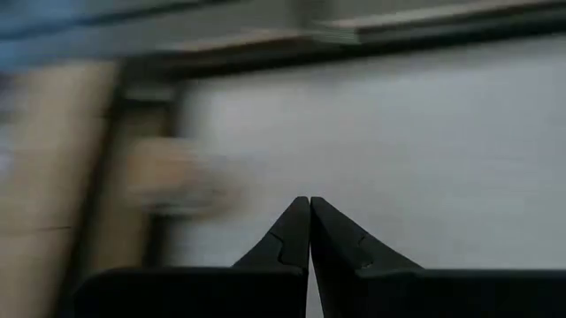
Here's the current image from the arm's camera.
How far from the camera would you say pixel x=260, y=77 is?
23.2 cm
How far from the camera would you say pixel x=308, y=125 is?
20.9 cm
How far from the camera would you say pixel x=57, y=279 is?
17.4 cm
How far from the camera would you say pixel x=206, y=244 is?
18.4 cm
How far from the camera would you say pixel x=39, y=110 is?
22.7 cm
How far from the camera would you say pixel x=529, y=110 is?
19.0 cm
